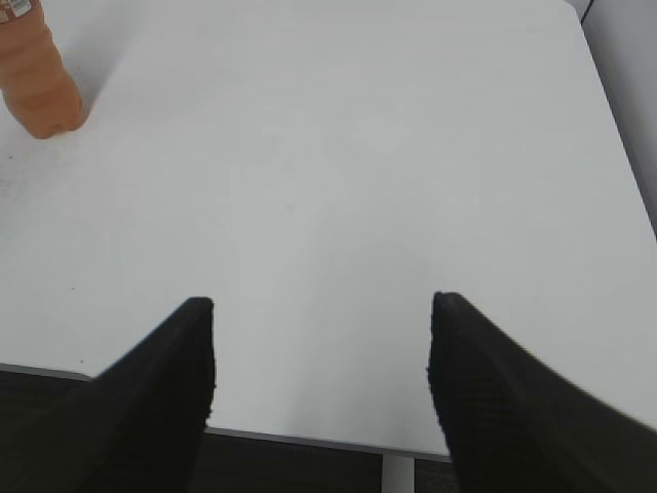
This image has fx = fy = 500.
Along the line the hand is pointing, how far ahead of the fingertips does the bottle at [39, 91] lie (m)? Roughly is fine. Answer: 0.35
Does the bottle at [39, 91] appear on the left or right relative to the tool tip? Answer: left
